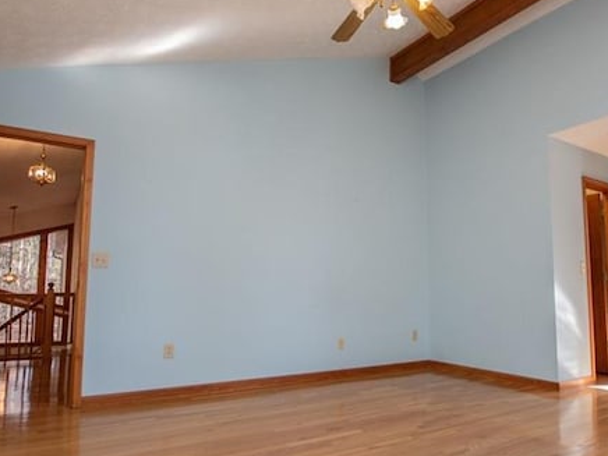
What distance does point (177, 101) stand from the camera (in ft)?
13.0

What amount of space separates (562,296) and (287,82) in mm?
3201

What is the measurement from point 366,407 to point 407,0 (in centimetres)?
270

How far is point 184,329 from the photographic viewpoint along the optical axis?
372 centimetres

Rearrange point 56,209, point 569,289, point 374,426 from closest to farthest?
point 374,426, point 569,289, point 56,209

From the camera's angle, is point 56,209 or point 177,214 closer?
point 177,214

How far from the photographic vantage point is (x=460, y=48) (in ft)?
14.4

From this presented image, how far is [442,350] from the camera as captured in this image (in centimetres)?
482

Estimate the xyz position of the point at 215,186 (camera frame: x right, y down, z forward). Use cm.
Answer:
(-75, -35, 401)

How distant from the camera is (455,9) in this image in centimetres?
407

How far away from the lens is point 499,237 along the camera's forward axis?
14.3 feet

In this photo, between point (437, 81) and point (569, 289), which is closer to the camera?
point (569, 289)

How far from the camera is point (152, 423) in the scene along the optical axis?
293 cm

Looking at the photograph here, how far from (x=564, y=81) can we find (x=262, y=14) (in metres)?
2.63

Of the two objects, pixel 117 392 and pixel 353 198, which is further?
pixel 353 198

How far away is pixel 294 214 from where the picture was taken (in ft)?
14.3

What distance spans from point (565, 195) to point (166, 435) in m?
3.83

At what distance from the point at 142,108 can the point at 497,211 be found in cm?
335

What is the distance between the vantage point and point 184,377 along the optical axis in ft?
12.1

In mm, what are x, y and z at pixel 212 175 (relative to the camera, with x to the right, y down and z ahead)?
(-775, -448, 4010)

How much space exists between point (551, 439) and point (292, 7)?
3.33m

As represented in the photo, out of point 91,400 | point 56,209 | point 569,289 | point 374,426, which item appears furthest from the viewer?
point 56,209

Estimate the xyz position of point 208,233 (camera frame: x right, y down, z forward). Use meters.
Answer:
(-0.80, 0.05, 3.92)
